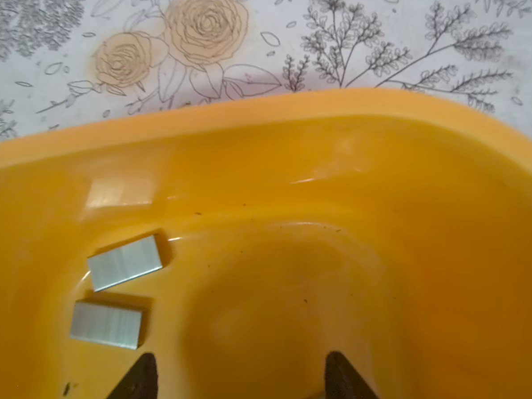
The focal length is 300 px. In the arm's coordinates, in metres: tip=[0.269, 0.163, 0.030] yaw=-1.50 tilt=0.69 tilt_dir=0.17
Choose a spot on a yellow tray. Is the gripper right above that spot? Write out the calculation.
Yellow tray: pixel (328, 260)
Spot straight below the gripper: (242, 356)
Error right in the image: about 0.033 m
Error up in the image: about 0.032 m
Image right, in the arm's axes = (cos(yaw), sin(yaw)) = (cos(-1.50), sin(-1.50)) = (0.071, -0.997)
Image up, in the arm's axes = (-sin(yaw), cos(yaw)) = (0.997, 0.071)
Move = error right * image right + error up * image up = 0.033 * (0.071, -0.997) + 0.032 * (0.997, 0.071) = (0.034, -0.031) m
Target = tip + move = (0.269, 0.163) + (0.034, -0.031) = (0.303, 0.132) m
Distance to move = sqrt(0.034^2 + (-0.031)^2) = 0.046 m
Lined up (within 0.02 m)? 0.046 >= 0.02, so no
